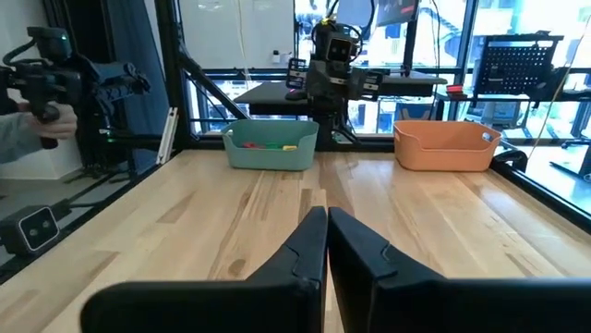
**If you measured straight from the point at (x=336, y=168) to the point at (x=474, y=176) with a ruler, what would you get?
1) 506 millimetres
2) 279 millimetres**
2

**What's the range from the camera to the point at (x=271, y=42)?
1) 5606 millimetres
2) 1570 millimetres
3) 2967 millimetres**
3

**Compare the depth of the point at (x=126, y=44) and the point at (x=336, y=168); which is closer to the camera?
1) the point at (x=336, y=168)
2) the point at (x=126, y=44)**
1

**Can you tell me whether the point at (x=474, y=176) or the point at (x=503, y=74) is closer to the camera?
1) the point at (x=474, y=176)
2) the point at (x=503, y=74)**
1

